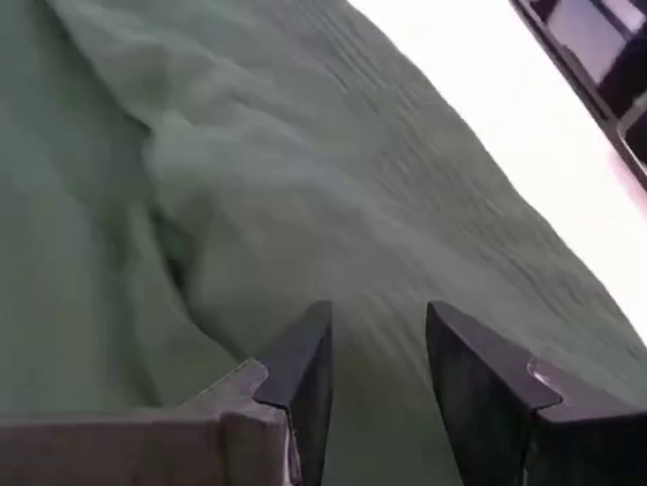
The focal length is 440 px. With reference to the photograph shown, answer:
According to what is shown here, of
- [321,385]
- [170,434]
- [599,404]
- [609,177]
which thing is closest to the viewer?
[170,434]

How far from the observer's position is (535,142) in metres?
0.249

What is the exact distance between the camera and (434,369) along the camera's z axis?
0.317 feet

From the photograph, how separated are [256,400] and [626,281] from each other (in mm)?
203

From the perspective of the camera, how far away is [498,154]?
241 mm

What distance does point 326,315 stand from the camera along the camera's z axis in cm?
9.6

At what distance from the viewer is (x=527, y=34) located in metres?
0.318

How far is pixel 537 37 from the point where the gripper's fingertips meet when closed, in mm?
304

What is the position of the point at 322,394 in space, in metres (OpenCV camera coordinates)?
(0.000, 0.029, 0.084)

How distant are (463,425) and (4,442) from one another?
0.233ft

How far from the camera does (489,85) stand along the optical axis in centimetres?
27.9

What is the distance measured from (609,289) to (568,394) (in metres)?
0.165

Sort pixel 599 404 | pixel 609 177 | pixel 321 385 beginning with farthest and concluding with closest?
pixel 609 177 → pixel 321 385 → pixel 599 404

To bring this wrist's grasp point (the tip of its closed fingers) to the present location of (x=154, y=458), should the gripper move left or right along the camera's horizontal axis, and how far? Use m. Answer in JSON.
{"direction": "left", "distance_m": 0.028}

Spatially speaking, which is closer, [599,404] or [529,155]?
[599,404]

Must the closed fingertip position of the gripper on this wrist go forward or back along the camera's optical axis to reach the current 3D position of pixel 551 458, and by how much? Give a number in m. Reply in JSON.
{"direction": "back", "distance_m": 0.056}

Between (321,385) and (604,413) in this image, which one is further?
(321,385)

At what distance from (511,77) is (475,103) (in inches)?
1.73

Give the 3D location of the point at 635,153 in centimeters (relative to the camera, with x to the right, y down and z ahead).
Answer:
(17.2, -4.9, 23.2)

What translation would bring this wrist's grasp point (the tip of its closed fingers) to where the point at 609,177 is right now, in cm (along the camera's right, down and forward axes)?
(14.6, -5.7, 12.8)

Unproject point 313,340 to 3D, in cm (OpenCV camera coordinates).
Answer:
(-0.2, 1.8, 8.1)

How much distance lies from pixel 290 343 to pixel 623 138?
250 mm

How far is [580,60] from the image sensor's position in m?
0.302

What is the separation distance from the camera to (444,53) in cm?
29.5

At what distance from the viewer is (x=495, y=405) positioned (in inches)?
2.65

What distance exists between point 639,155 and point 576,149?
3.2 centimetres
